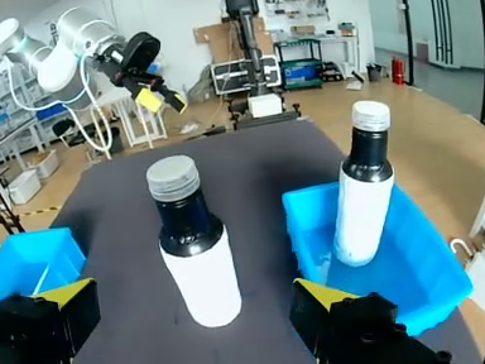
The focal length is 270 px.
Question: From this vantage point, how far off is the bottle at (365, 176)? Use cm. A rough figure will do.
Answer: Around 23 centimeters

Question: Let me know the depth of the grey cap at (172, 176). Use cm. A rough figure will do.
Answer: Around 19 centimeters

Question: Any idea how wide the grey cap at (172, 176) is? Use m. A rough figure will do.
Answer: Around 0.04 meters

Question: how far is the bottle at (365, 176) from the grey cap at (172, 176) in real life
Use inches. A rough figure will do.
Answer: Around 7 inches

